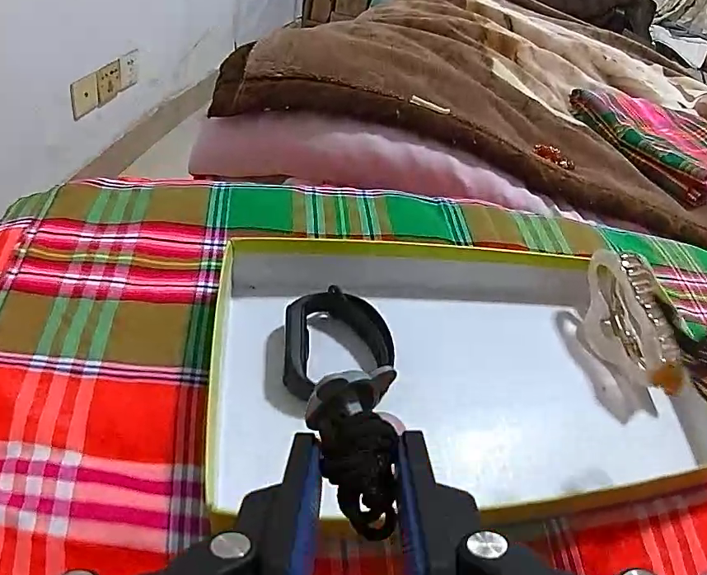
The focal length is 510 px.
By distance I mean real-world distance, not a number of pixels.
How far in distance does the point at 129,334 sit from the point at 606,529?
0.856ft

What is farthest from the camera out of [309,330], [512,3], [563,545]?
[512,3]

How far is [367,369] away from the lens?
252 millimetres

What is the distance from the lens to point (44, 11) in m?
0.75

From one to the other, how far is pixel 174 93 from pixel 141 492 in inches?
55.79

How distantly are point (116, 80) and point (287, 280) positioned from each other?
109.4 cm

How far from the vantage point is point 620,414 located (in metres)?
0.26

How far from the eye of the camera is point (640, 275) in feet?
0.88

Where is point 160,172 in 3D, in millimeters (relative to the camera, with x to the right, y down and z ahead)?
(-510, -310, 1253)

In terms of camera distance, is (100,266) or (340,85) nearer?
(100,266)

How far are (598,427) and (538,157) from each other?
0.36 metres

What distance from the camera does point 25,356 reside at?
0.22m

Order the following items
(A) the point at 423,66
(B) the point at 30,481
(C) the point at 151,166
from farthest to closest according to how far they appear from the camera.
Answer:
(C) the point at 151,166 → (A) the point at 423,66 → (B) the point at 30,481

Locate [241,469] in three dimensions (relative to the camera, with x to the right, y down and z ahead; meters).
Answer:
(-0.048, 0.077, 0.203)

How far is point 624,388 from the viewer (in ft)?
0.89

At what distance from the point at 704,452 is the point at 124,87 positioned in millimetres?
1325

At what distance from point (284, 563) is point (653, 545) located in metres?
0.22

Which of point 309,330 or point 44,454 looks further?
point 309,330

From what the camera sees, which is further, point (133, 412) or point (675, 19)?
point (675, 19)

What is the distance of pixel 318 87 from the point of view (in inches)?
18.39

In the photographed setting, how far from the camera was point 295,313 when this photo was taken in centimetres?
24.8

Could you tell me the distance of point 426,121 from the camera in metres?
0.47

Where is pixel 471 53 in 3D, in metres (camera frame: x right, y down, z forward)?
(0.165, -0.331, 0.647)
